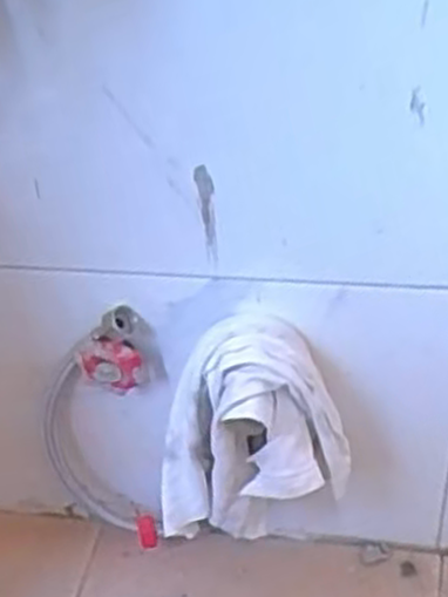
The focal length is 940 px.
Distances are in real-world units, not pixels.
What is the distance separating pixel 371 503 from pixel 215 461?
183 mm

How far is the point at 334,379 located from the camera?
0.689m

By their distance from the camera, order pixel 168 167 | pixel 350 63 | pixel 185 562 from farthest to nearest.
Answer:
pixel 185 562, pixel 168 167, pixel 350 63

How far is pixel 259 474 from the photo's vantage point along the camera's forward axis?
658 millimetres

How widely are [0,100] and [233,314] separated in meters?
0.209

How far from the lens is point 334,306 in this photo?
64.4 cm

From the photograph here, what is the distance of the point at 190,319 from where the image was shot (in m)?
0.679

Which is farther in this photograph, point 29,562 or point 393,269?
point 29,562

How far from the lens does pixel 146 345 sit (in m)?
0.692

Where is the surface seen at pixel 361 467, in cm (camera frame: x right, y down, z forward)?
(11.1, 13.6, 74.2)

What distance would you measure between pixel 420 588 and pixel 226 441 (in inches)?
10.05

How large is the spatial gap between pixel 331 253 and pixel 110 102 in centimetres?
16.6

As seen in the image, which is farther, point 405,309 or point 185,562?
point 185,562

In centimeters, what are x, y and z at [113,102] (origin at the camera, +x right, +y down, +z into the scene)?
(-6.8, -11.9, 60.6)

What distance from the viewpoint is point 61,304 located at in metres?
0.703

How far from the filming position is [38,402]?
0.778 metres

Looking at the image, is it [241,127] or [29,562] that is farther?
[29,562]

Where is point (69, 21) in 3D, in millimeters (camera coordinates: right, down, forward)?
(-88, -157, 573)

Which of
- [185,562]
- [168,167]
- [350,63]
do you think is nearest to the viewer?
[350,63]

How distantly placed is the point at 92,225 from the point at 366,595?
38.3cm

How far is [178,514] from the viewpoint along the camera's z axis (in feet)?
2.275

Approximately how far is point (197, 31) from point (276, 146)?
0.260 ft

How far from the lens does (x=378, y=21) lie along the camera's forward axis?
0.516 m
